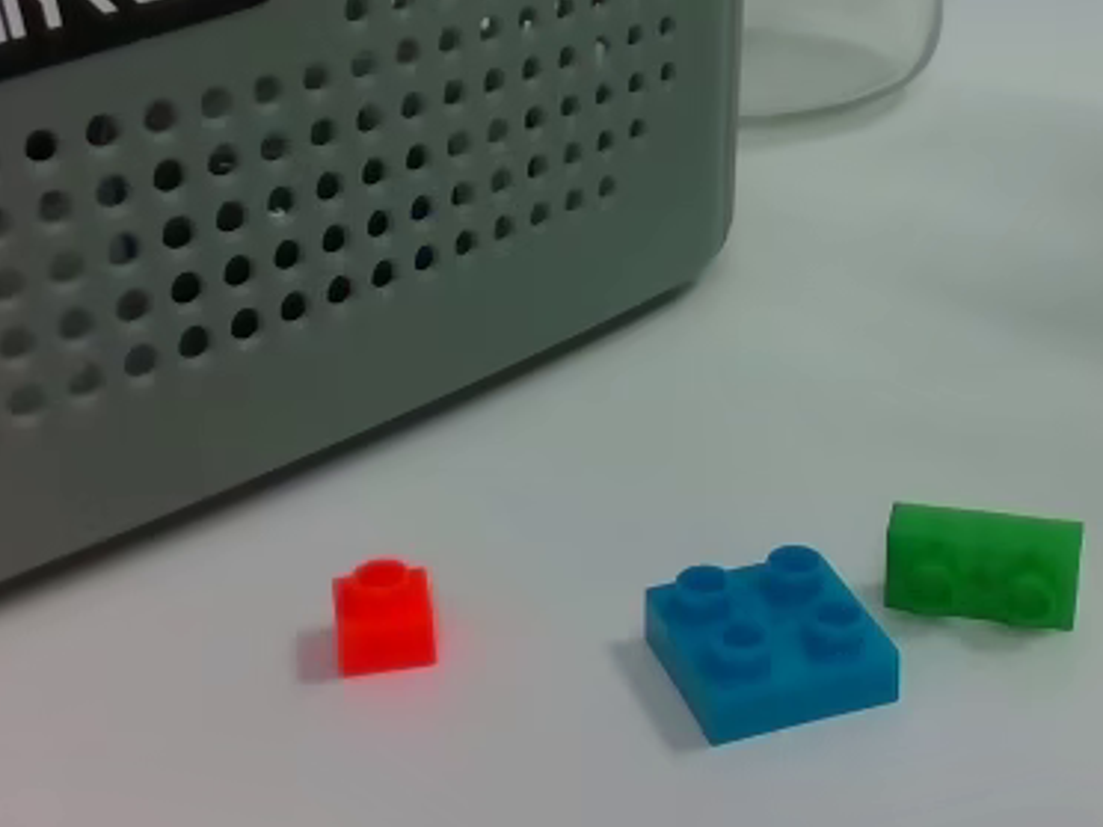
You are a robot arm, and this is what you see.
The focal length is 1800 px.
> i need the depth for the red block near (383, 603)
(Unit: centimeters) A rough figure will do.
29 cm
